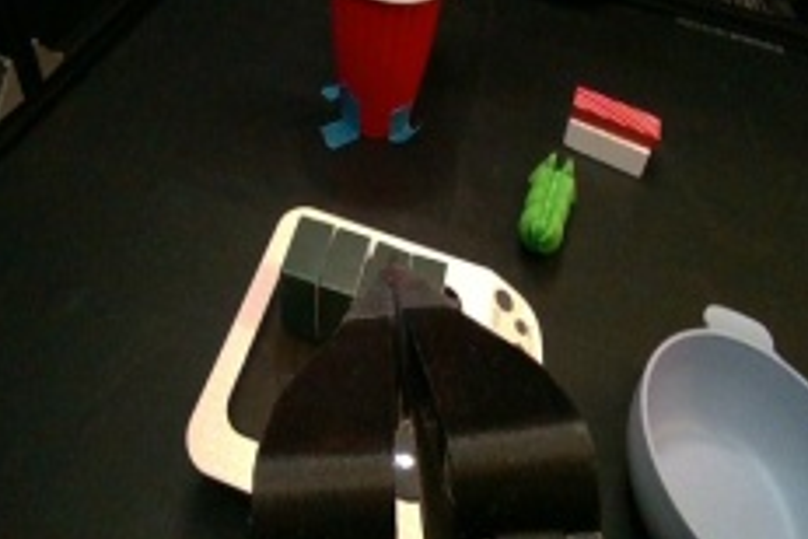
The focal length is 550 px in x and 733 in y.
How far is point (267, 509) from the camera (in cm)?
7.0
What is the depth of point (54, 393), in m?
0.32
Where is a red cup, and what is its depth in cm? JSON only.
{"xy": [386, 5], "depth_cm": 40.2}
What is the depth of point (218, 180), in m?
0.43
